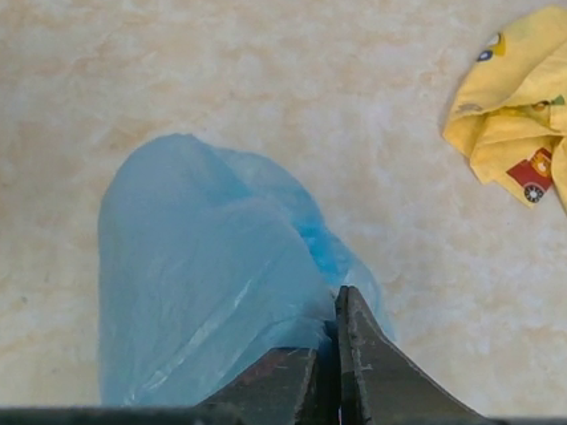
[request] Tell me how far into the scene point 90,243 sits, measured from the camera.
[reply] roughly 54.2 centimetres
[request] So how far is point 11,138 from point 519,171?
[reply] roughly 49.7 centimetres
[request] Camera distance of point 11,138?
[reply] roughly 57.3 centimetres
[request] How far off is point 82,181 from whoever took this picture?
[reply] roughly 56.0 centimetres
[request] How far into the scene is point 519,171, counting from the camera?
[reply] roughly 56.6 centimetres
